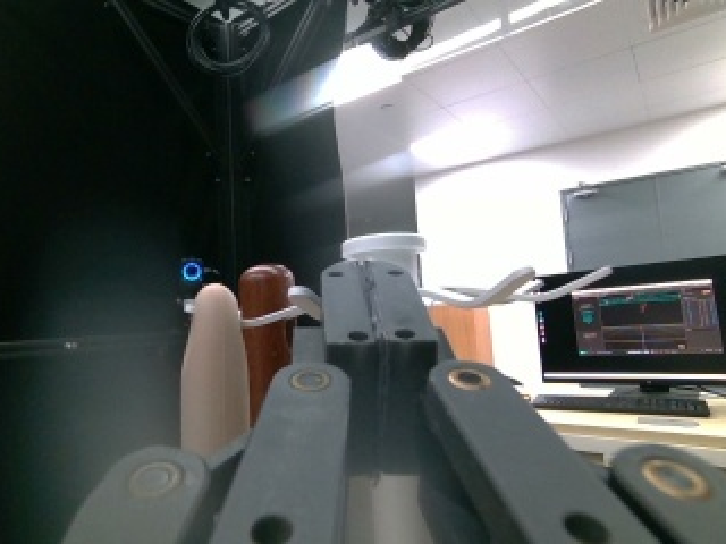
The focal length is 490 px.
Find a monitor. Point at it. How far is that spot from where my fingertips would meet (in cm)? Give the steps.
Where the fingertips would meet: pixel (357, 308), depth ~ 11.2 cm
Monitor: pixel (668, 325), depth ~ 138.3 cm
Ahead = object depth - fingertip depth = 138.3 - 11.2 = 127.1 cm
Right of the fingertips ~ 98.4 cm
Down from the fingertips ~ 14.2 cm
Total distance = sqrt(ahead**2 + right**2 + down**2) = sqrt(127.1**2 + 98.4**2 + 14.2**2) = 161.4 cm
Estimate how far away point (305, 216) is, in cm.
140.5
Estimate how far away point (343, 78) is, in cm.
141.4
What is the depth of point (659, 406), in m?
1.297
